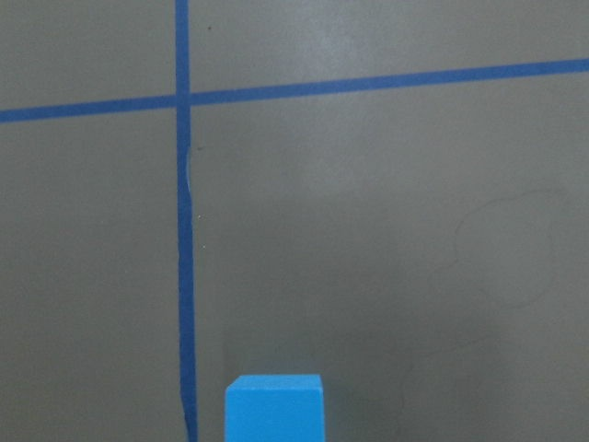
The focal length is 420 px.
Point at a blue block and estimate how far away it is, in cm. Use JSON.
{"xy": [269, 407], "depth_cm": 20.9}
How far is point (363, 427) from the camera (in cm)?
26.0
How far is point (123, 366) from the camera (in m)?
0.275
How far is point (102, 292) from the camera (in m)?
0.285
